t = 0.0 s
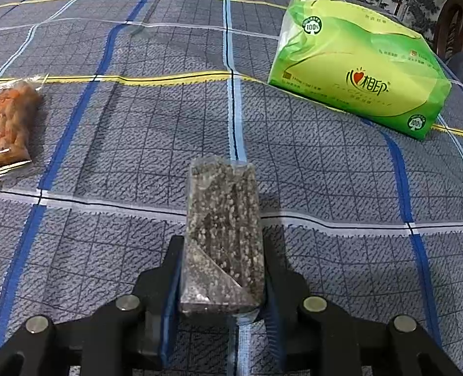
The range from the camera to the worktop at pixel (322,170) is 172 mm.
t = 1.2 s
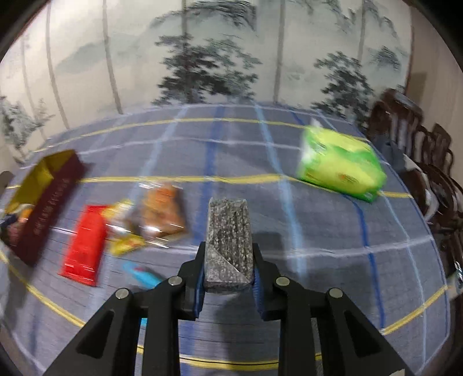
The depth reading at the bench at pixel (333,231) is 183 mm.
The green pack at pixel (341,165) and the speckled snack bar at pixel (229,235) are 192 mm apart.
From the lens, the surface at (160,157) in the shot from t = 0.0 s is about 158 mm away.
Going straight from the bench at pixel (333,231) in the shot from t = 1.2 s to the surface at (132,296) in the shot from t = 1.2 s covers 207 mm.
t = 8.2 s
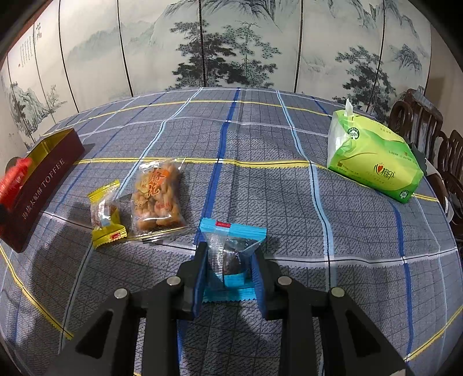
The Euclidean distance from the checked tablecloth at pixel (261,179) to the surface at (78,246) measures 199 mm.
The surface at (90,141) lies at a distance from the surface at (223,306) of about 369 mm.
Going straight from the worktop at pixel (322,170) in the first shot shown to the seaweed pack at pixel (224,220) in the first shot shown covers 89 mm.
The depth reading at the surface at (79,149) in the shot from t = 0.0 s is 155 mm.
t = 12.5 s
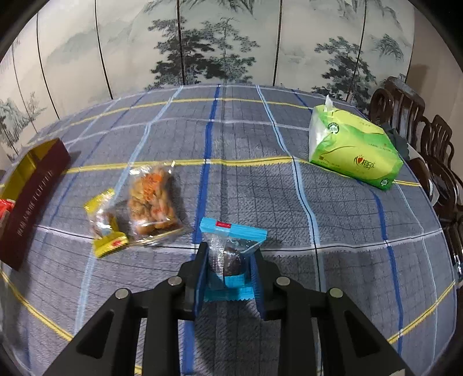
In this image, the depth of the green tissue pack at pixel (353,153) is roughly 167 mm.
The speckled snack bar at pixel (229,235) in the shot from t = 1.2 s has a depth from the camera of 104 mm.
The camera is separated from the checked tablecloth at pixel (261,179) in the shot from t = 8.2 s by 177 mm.
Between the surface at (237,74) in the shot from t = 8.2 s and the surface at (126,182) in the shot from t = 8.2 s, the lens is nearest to the surface at (126,182) in the shot from t = 8.2 s.
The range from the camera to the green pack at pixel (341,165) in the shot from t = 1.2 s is 201 mm.
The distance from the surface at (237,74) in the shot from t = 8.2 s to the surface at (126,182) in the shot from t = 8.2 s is 854 mm.
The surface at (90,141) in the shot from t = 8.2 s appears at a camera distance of 263 mm.
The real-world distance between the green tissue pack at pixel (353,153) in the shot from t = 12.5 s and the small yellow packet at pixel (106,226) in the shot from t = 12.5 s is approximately 268 mm.
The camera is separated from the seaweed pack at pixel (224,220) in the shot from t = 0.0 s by 106 mm.
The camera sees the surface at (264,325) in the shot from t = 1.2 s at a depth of 121 mm.
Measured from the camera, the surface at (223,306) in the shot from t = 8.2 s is 100 mm away.
